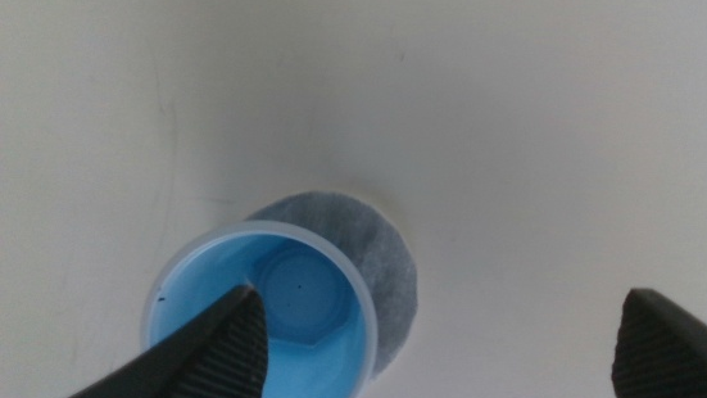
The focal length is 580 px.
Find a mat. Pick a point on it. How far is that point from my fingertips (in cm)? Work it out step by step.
Where the fingertips would meet: at (443, 328), depth: about 11.9 cm
Mat: at (386, 266), depth: about 25.8 cm
Ahead = object depth - fingertip depth = 25.8 - 11.9 = 13.9 cm
Right of the fingertips: about -1.7 cm
Down from the fingertips: about 1.0 cm
Total distance = sqrt(ahead^2 + right^2 + down^2) = sqrt(13.9^2 + (-1.7)^2 + 1.0^2) = 14.0 cm
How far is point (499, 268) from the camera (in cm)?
26.2
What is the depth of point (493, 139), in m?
0.26
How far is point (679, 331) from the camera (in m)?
0.10
